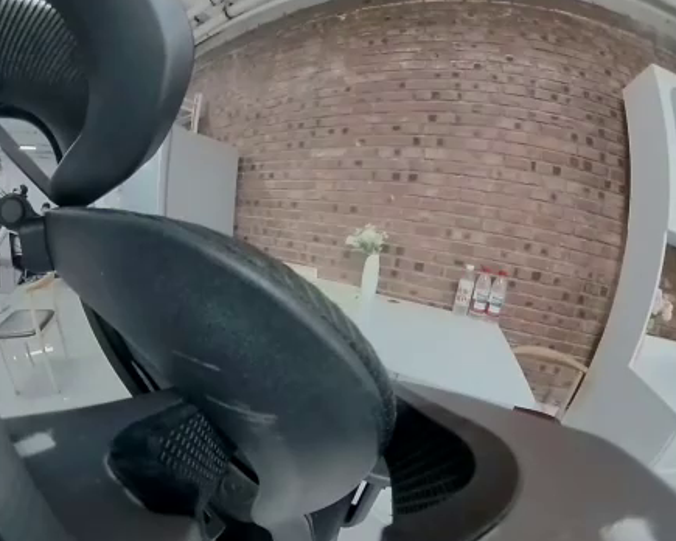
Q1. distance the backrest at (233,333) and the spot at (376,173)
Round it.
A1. ~48 in

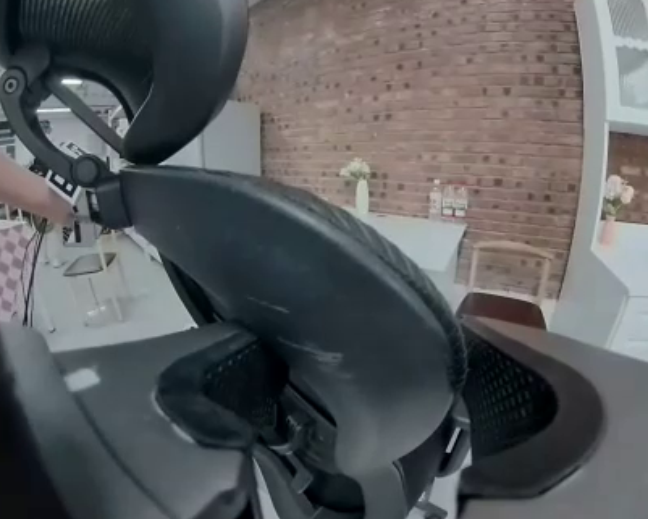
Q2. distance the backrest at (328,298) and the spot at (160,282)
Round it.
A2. ~110 in

